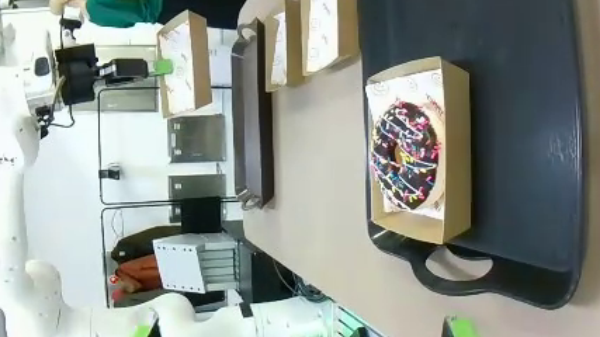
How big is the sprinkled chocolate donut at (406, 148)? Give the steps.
Real size ≈ 9.1 cm
Edges: (402, 208), (408, 102)
Size in the image = √((408 − 402)² + (208 − 102)²) = 106 px
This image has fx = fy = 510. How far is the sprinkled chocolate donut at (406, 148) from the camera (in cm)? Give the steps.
Distance from the camera = focal length × real size ÷ size in the image = 510 × 9.1 ÷ 106 = 43.8 cm
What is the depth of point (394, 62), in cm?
50.2
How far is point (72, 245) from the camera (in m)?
4.288
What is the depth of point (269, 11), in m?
0.980
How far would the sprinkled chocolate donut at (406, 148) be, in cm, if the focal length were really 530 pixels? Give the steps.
Distance from the camera = focal length × real size ÷ size in the image = 530 × 9.1 ÷ 106 = 45.5 cm
